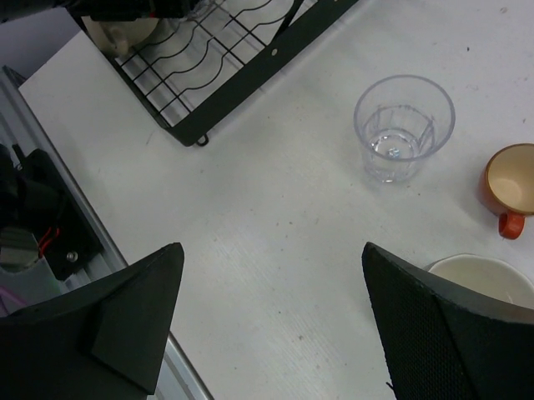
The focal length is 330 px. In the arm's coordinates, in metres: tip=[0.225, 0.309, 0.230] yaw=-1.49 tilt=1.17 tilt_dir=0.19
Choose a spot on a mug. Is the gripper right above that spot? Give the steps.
Mug: pixel (506, 179)
Spot straight below the gripper: (320, 276)
Error right in the image ≈ 0.188 m
Error up in the image ≈ 0.090 m
Image right, in the arm's axes = (cos(yaw), sin(yaw)) = (cos(-1.49), sin(-1.49)) = (0.081, -0.997)
Image up, in the arm's axes = (-sin(yaw), cos(yaw)) = (0.997, 0.081)
Move = error right × image right + error up × image up = 0.188 × (0.081, -0.997) + 0.090 × (0.997, 0.081) = (0.105, -0.180) m
New position = tip + move = (0.225, 0.309) + (0.105, -0.180) = (0.330, 0.129) m
Distance to move = √(0.105² + (-0.180)²) = 0.208 m
Lined up (within 0.02 m)? 0.208 ≥ 0.02, so no
